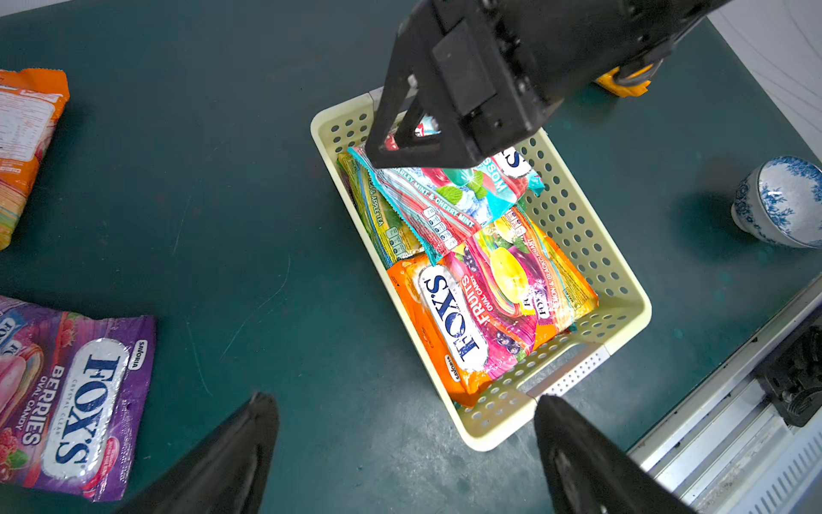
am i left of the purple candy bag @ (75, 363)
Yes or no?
no
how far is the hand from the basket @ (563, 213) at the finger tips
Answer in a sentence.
Distance from the claw tips to the basket @ (563, 213) is estimated at 11.0 in.
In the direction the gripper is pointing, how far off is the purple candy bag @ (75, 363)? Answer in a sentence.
The fingertips would draw level with the purple candy bag @ (75, 363) after a forward move of 4.1 in.
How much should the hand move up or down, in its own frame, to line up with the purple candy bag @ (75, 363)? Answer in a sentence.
The gripper's vertical error to the purple candy bag @ (75, 363), expressed in its own frame, is 3.7 in down.
